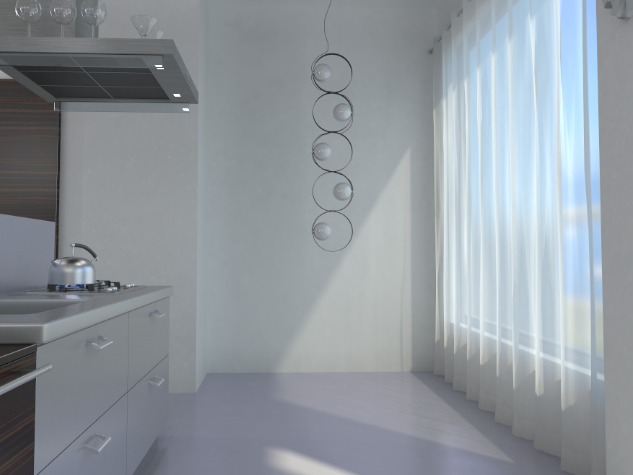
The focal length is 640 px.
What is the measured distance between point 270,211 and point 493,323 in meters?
2.45

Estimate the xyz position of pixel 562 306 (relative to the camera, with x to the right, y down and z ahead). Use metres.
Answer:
(1.25, 0.35, 3.27)

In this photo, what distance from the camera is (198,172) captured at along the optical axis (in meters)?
5.24

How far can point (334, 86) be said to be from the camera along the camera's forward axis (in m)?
6.13

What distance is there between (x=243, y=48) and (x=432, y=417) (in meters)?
3.78

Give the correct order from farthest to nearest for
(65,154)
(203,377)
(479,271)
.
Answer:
(203,377) → (65,154) → (479,271)

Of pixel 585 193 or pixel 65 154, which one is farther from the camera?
pixel 65 154

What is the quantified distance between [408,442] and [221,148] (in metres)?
3.37

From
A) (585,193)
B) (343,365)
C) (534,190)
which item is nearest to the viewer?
(585,193)

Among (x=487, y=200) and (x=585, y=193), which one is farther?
(x=487, y=200)

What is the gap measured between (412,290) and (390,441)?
8.08 ft

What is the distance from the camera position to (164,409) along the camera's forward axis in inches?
149

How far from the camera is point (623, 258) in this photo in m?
2.62

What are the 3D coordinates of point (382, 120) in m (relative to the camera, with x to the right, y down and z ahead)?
(0.63, -1.12, 6.16)

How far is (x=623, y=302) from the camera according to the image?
2630 mm

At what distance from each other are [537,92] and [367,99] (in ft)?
8.97

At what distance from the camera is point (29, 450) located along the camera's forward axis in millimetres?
1713

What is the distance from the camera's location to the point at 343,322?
19.9 ft

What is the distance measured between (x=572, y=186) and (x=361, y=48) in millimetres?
3439

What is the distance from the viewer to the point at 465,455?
3.56 meters

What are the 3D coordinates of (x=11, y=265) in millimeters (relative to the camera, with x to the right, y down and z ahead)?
(-1569, 143, 3280)

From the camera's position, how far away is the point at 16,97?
504 cm

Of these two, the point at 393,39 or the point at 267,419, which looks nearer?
the point at 267,419
